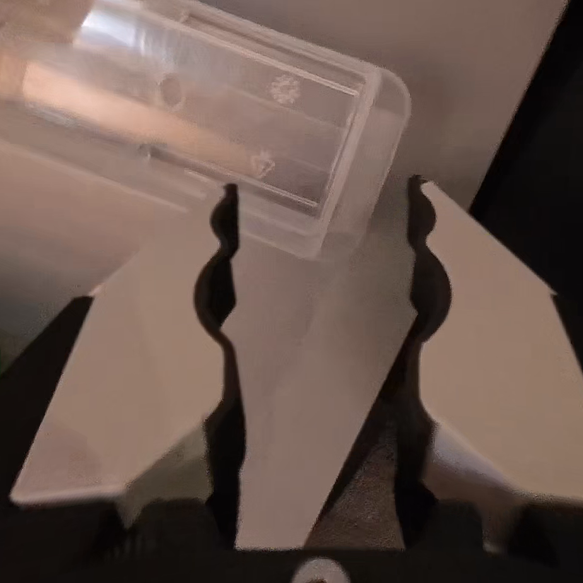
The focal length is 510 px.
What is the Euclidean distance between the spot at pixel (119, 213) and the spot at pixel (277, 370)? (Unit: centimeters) roughly 8.5 centimetres
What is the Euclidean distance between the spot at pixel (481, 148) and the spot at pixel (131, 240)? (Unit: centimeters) roughly 13.2 centimetres
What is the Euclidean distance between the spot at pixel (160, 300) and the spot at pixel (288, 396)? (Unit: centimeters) roughly 12.6 centimetres
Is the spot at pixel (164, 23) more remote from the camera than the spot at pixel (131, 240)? no
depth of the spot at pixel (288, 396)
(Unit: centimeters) roughly 21.1 centimetres
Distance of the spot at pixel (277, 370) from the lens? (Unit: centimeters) roughly 20.7 centimetres
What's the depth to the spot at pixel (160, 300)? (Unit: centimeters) roughly 9.3 centimetres
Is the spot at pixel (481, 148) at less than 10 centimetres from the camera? no
